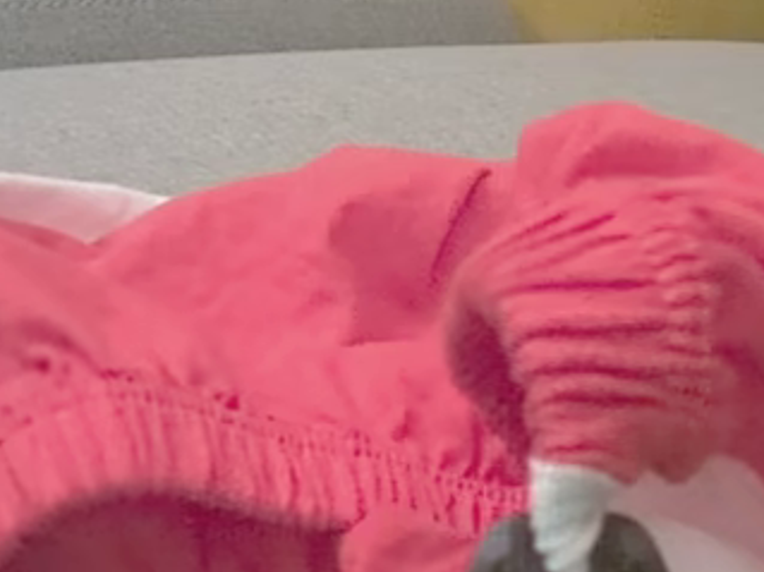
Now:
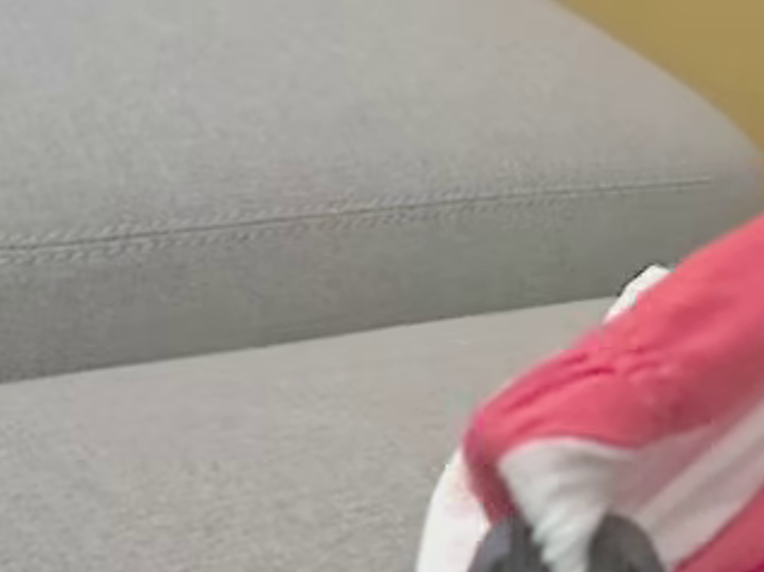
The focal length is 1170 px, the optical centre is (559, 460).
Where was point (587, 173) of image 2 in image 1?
out of view
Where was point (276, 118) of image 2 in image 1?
out of view
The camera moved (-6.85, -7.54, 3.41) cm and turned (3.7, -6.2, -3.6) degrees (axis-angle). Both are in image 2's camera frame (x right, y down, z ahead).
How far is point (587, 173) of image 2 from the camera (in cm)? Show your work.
Same point in image 1: out of view, so can't triangulate
Estimated depth ≈ 58.6 cm
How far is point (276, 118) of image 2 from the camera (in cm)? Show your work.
Same point in image 1: out of view, so can't triangulate
Estimated depth ≈ 50.9 cm
